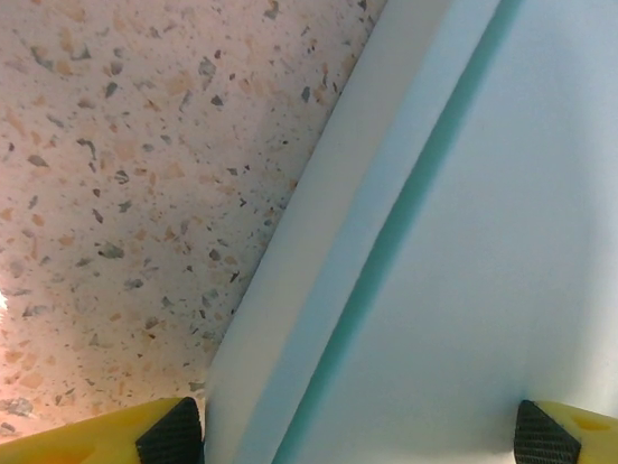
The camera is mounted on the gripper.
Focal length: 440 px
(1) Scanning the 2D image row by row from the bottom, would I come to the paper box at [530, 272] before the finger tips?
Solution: No.
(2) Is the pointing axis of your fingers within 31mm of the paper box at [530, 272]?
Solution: no
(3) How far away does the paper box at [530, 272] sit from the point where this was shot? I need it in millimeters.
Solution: Looks like 83mm.
